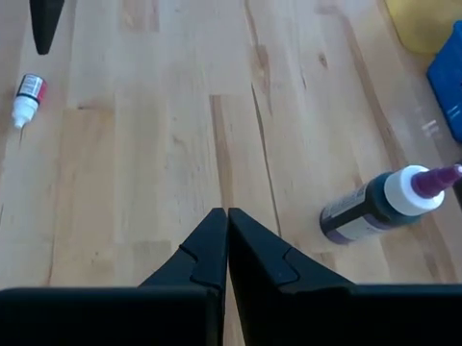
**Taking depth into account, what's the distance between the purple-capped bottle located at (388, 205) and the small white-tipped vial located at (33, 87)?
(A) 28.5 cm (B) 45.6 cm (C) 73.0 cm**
(A)

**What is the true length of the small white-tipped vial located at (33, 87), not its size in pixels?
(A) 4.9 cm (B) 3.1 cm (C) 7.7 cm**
(A)

